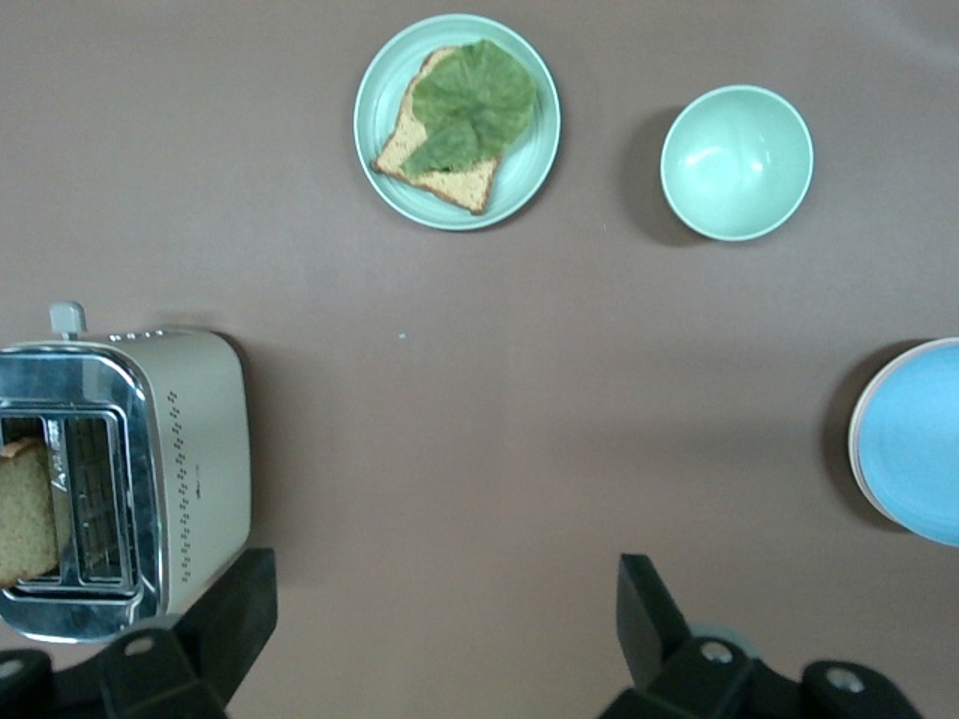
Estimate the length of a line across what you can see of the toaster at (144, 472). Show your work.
Actual size ≈ 17.6 cm
Edge pixels: (50, 472), (249, 472)
Size in pixels = 249 - 50 = 199 px
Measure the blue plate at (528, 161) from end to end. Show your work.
Actual size ≈ 20.0 cm
Edge pixels: (382, 196), (531, 48)
Size in pixels = √((531 - 382)² + (196 - 48)²) = 210 px
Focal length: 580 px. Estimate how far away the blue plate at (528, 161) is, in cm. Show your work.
Distance from the camera = focal length · actual size / size in pixels = 580 · 20.0 / 210 = 55.2 cm
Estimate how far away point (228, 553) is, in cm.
57.5
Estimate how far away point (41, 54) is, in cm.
58.9
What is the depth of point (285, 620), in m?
0.654
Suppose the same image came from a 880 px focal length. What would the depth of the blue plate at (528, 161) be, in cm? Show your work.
Distance from the camera = focal length · actual size / size in pixels = 880 · 20.0 / 210 = 83.8 cm
